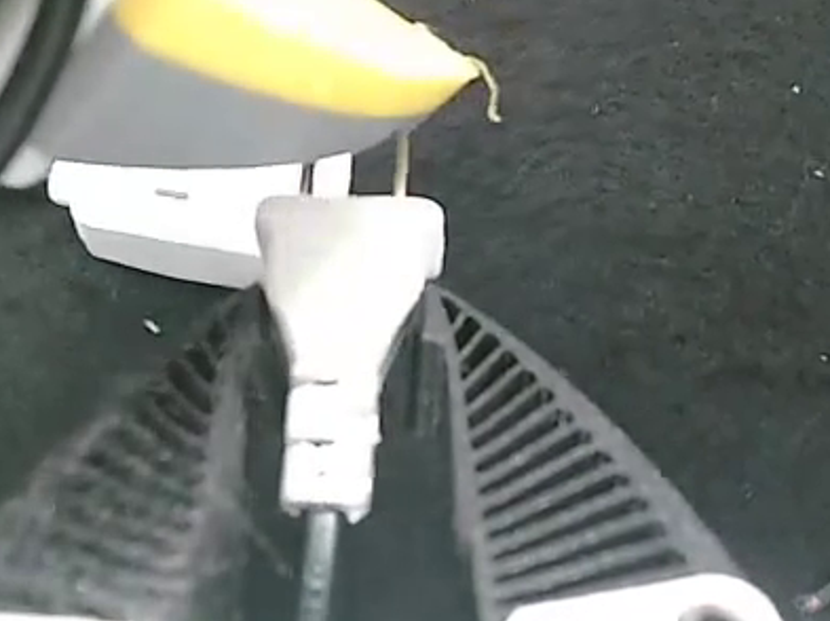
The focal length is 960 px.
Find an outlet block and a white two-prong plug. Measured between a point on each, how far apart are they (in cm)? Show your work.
Outlet block: pixel (174, 218), depth ~ 17.7 cm
White two-prong plug: pixel (345, 273), depth ~ 12.0 cm
Difference in the image plane ~ 3.6 cm
Depth difference = 17.7 - 12.0 = 5.7 cm
Total distance = sqrt(difference in the image plane**2 + depth difference**2) = sqrt(3.6**2 + 5.7**2) = 6.7 cm
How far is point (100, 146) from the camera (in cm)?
8.5
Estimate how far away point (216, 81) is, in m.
0.086
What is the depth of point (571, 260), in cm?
20.6
